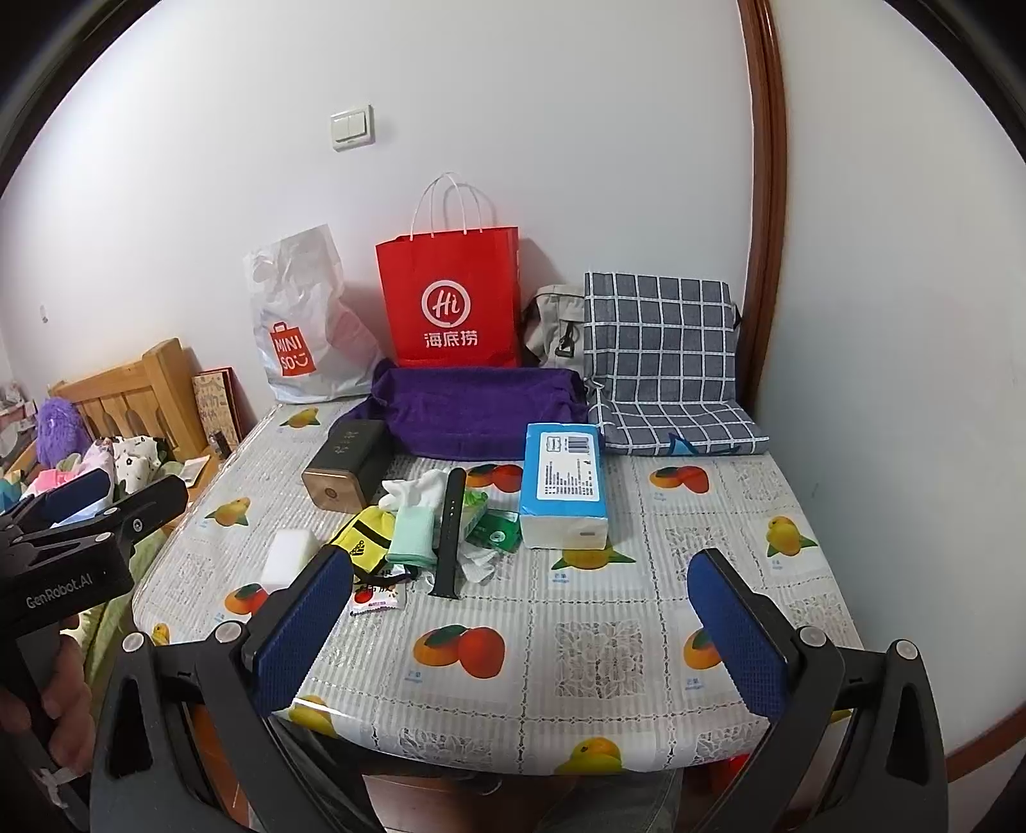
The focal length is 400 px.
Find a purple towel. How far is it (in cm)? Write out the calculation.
Location: (440, 412)
Endpoints: (357, 406), (586, 418)
Size in pixels = sqrt((586 - 357)^2 + (418 - 406)^2) = 229 px
Actual size: about 35.7 cm
Distance = focal length * actual size / size in pixels = 400 * 35.7 / 229 = 62.4 cm
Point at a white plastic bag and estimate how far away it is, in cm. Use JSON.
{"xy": [319, 354], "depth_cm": 60.4}
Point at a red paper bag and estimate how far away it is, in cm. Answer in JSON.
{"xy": [450, 288], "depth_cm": 61.8}
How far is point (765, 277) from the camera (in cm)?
63.8
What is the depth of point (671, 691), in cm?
26.9
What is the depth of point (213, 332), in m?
0.79
